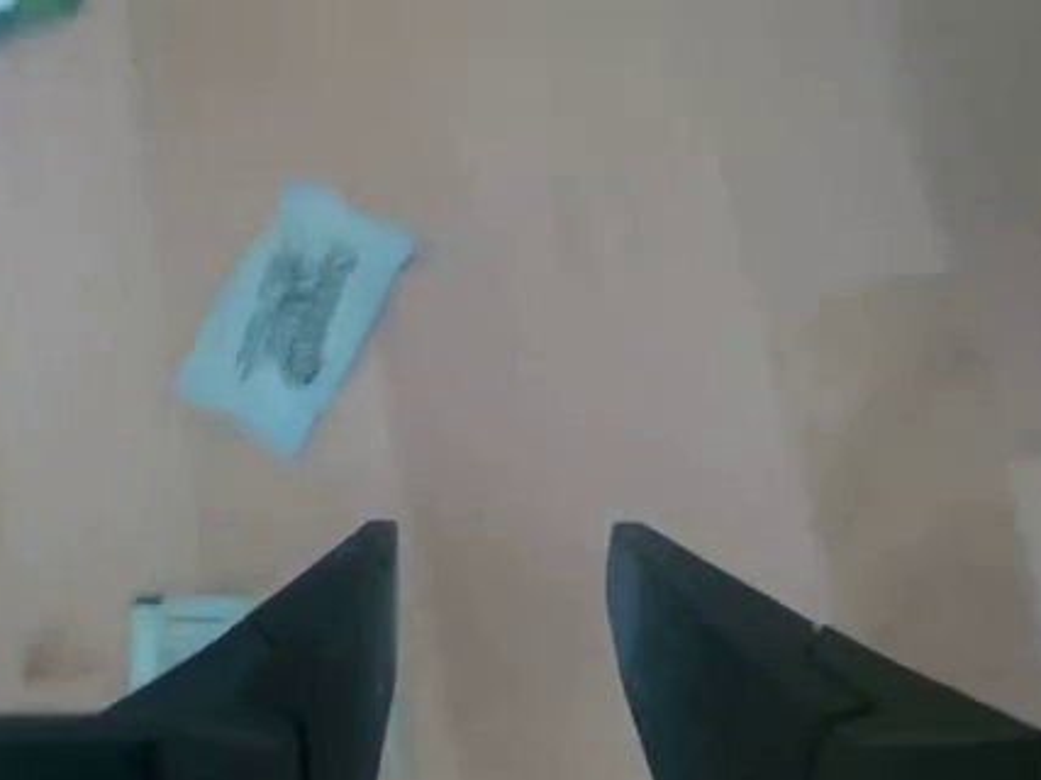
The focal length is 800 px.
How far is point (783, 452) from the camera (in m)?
0.184
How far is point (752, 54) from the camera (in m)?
0.197
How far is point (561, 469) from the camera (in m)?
0.184
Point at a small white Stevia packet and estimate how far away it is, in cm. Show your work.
Position in the image: (308, 291)
Endpoints: (234, 418), (353, 211)
Apparent size = √((353 - 234)² + (418 - 211)²) = 239 px
Real size ≈ 5.6 cm
Distance from the camera = focal length · real size / apparent size = 800 · 5.6 / 239 = 18.7 cm
